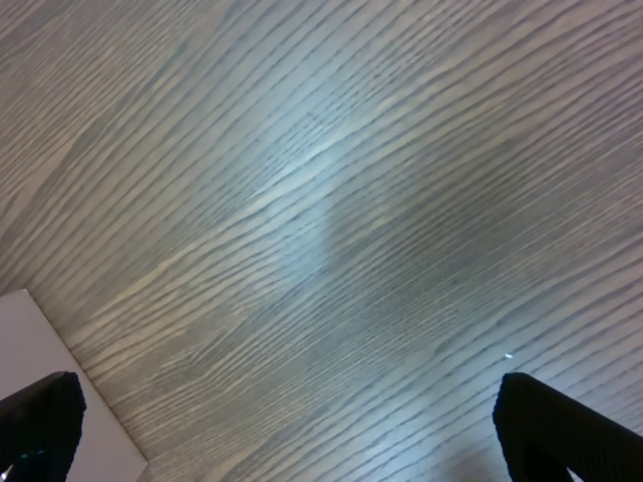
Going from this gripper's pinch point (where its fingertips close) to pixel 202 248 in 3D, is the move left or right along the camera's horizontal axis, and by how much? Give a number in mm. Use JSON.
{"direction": "left", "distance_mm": 83}

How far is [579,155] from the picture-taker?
0.294m

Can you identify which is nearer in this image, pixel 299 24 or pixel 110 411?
pixel 299 24

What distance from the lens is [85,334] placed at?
0.352m

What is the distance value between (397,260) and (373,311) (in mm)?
42

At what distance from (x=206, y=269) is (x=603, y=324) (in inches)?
11.08

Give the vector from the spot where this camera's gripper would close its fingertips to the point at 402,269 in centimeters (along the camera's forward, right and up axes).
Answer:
(22.2, 6.6, 1.4)

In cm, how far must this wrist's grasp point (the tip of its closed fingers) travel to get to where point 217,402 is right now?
28.3

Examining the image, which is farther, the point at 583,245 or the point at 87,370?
the point at 87,370

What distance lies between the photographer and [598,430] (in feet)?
0.232

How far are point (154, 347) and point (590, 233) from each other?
1.083 feet

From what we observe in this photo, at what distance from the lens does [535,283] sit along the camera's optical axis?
0.309 metres

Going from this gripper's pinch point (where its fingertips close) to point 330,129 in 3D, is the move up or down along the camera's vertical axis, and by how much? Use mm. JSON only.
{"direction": "up", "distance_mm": 113}

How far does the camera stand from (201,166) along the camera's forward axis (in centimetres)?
32.0

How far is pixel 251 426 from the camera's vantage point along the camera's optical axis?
349 millimetres

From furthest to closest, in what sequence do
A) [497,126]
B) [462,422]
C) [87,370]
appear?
1. [87,370]
2. [462,422]
3. [497,126]

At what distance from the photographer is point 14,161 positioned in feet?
1.099

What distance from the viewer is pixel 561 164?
0.970 feet

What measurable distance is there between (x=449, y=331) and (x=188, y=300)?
198mm

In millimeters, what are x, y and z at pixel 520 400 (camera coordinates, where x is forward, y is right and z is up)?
(89, 39, -32)

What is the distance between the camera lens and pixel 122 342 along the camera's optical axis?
0.350m

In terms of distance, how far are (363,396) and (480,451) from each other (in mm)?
93

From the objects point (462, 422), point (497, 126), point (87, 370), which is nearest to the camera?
point (497, 126)

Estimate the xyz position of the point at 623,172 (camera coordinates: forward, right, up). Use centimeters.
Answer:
(29.3, 19.2, 4.4)

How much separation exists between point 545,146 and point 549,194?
0.104 ft

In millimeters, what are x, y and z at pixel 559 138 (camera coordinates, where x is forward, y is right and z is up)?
(293, 153, 66)

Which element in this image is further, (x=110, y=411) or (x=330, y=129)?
(x=110, y=411)
